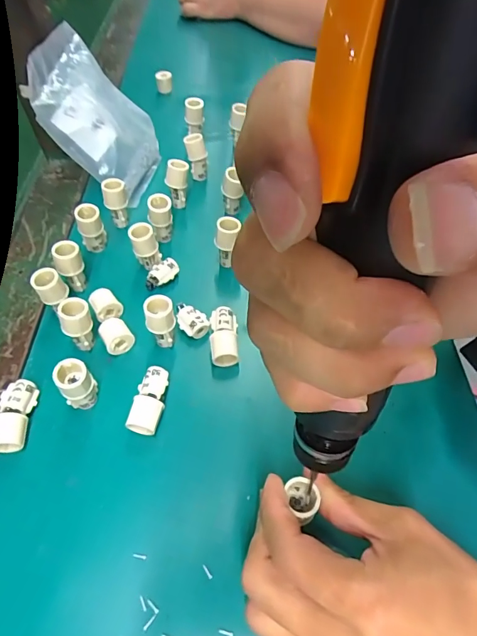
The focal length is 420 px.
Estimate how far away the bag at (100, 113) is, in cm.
39.2
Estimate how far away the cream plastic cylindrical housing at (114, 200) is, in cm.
36.7
